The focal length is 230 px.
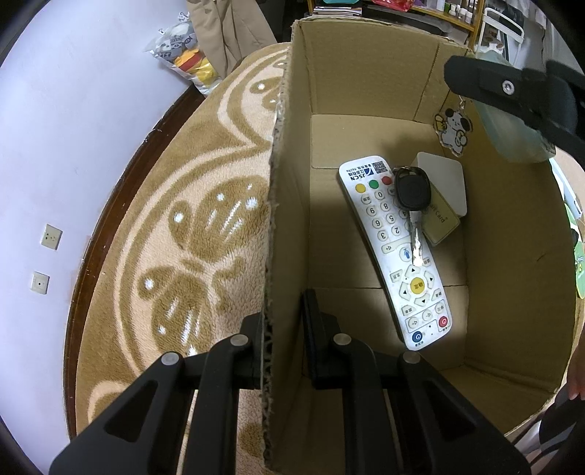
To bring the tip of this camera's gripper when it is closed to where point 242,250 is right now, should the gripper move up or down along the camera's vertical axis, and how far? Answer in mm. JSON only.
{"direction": "up", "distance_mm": 26}

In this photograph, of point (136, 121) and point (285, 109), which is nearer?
point (285, 109)

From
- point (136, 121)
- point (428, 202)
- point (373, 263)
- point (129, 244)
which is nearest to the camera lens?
point (428, 202)

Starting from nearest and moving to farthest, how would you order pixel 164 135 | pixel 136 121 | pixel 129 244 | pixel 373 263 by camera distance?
1. pixel 373 263
2. pixel 129 244
3. pixel 136 121
4. pixel 164 135

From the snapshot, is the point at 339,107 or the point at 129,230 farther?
the point at 129,230

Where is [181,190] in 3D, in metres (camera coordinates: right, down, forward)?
(-0.120, -0.055, 0.228)

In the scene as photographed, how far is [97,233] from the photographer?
719 millimetres

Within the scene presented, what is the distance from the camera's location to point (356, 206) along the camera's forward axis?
0.153 m

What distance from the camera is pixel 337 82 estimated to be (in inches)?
6.26

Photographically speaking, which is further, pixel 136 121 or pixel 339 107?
pixel 136 121

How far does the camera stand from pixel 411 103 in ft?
0.540

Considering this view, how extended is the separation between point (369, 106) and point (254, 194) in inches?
5.59

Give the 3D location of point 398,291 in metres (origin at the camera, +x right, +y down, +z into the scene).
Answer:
(0.072, 0.035, 0.135)

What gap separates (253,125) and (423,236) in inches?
8.52

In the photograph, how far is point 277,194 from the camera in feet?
0.228

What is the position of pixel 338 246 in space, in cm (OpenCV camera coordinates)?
(3.6, 0.5, 16.3)

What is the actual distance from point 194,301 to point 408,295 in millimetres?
172

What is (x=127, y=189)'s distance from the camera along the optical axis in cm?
80.7

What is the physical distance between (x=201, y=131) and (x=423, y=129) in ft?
0.872

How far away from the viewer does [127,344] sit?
180mm

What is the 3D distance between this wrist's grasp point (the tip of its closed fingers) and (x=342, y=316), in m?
0.046

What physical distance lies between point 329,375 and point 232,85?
380 millimetres

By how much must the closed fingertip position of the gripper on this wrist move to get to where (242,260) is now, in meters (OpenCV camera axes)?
(-0.039, -0.017, 0.054)

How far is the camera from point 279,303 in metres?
0.077

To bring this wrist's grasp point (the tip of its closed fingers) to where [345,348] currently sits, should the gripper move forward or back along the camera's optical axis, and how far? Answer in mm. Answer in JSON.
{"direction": "back", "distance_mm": 59}

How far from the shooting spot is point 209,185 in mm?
222

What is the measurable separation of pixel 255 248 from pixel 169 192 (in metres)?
0.135
